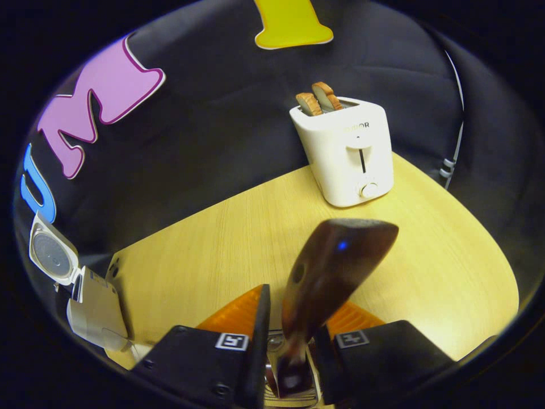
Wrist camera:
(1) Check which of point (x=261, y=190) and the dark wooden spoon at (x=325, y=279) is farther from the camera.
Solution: point (x=261, y=190)
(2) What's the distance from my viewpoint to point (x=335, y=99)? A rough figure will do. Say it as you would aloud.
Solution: two hundred thirty-nine millimetres
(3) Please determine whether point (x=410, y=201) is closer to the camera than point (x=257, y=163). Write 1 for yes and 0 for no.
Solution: 1
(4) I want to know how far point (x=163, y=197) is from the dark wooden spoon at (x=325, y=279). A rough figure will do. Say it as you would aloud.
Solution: four hundred fifty-two millimetres
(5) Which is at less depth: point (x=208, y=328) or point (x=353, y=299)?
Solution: point (x=208, y=328)
